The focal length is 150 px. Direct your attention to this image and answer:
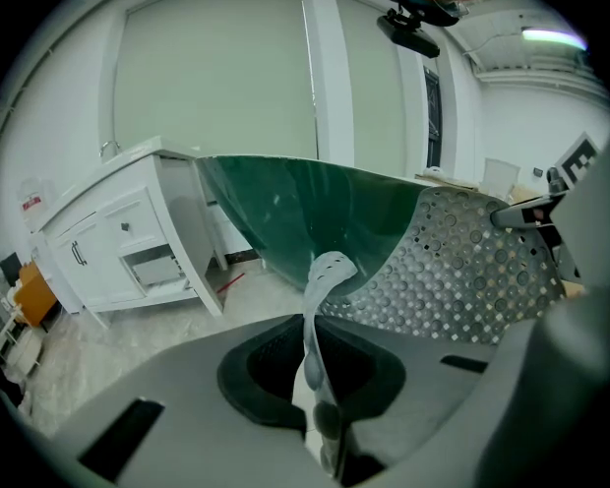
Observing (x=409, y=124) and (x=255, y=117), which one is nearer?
(x=255, y=117)

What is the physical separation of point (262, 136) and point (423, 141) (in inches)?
57.79

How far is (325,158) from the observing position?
1021mm

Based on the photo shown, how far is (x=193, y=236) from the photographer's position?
0.608 m

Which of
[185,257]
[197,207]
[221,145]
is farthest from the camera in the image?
[221,145]

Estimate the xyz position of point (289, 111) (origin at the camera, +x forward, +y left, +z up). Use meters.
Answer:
(0.861, 0.111, 0.955)

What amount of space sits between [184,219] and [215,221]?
368 millimetres

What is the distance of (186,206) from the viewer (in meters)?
0.585

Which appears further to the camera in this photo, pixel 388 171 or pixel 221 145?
pixel 388 171

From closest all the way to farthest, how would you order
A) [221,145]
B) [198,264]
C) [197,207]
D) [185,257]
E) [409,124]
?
1. [185,257]
2. [198,264]
3. [197,207]
4. [221,145]
5. [409,124]

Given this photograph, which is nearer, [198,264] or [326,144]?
[198,264]

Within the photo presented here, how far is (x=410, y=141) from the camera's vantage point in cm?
114.4

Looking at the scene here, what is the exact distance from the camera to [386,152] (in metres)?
1.194

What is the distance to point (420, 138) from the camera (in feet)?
3.433

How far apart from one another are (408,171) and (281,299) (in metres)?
1.719

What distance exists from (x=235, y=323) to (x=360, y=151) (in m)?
1.537

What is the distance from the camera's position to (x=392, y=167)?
4.222 ft

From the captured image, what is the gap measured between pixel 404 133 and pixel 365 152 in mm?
581

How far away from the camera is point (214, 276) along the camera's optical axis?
943 millimetres

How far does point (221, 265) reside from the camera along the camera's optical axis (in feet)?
3.245

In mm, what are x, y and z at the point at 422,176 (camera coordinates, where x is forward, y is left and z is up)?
(867, -859, 494)

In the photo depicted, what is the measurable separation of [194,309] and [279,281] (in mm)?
531

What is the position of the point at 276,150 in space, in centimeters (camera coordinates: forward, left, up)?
(97.0, 20.5, 68.6)
